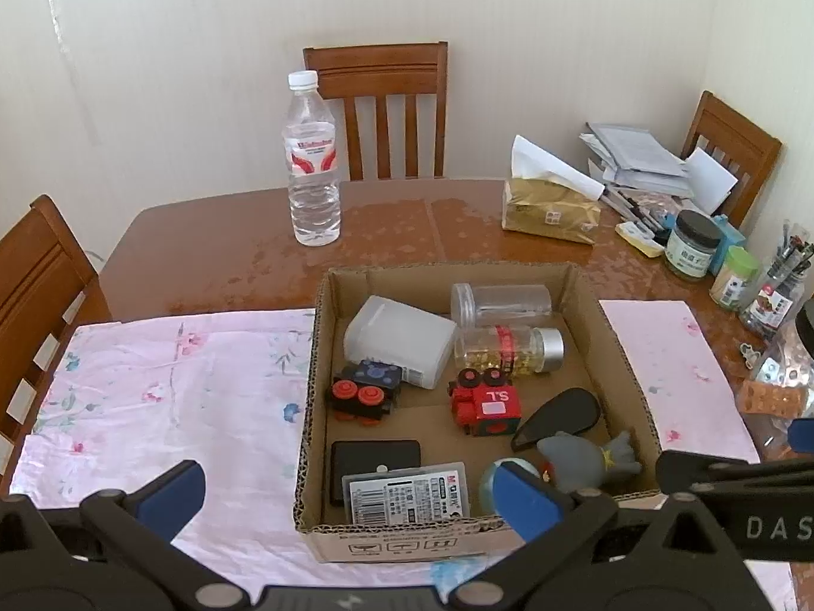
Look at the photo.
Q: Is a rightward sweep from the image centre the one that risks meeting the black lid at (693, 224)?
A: Yes
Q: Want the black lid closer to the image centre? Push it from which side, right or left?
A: Right
